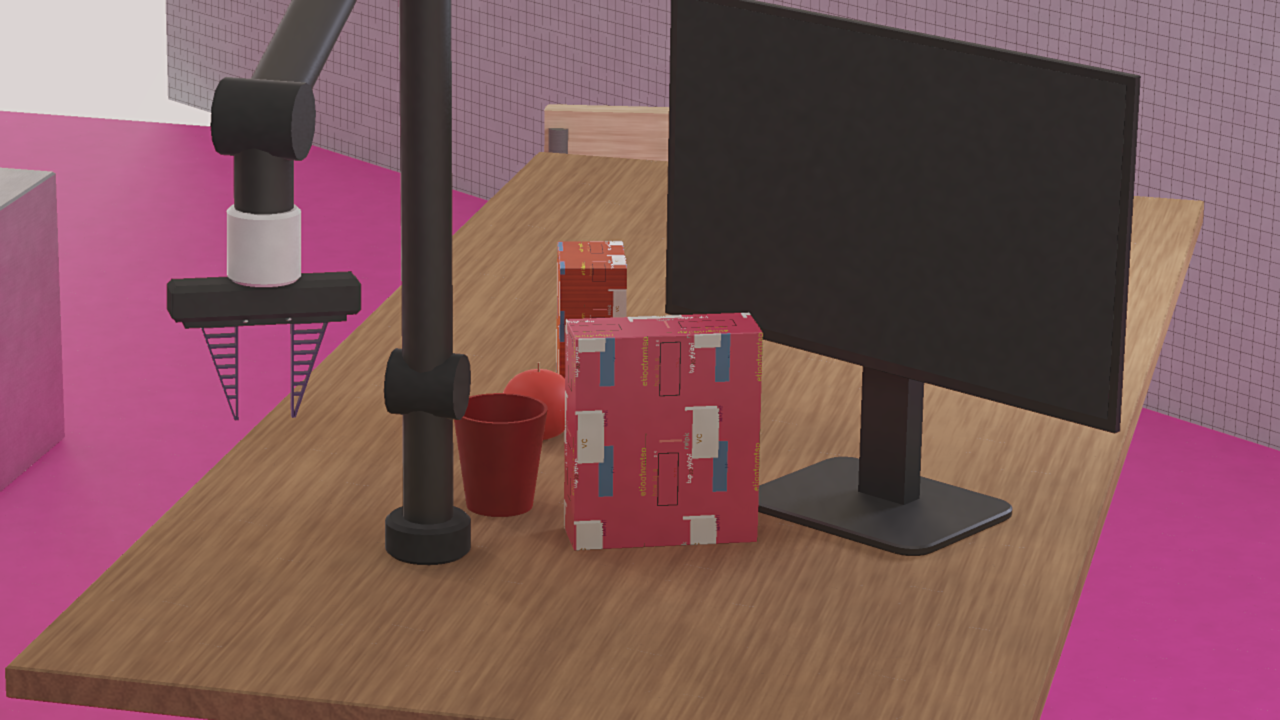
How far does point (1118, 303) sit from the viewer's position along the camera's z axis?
329.9cm

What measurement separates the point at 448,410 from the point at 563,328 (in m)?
0.426

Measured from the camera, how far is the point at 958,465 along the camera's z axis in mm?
3668

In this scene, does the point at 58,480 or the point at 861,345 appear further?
the point at 58,480

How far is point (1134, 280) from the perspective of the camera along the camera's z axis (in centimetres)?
429.1

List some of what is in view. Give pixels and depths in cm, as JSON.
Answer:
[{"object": "box", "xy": [662, 430], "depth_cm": 340.4}]

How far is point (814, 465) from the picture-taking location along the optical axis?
11.915ft

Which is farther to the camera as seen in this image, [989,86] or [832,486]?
[832,486]

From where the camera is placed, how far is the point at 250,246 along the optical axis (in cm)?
285.1

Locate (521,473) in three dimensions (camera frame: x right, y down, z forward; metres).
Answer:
(-0.112, 0.107, 3.496)

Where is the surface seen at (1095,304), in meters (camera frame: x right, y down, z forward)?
(0.407, -0.050, 3.315)

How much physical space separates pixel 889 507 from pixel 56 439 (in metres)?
3.124

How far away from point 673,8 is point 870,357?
389mm

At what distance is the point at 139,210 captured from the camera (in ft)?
25.689

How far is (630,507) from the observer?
3422 mm

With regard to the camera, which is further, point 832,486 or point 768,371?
point 768,371

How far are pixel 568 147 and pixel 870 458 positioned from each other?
1778 mm

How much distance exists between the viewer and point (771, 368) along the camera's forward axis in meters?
3.955
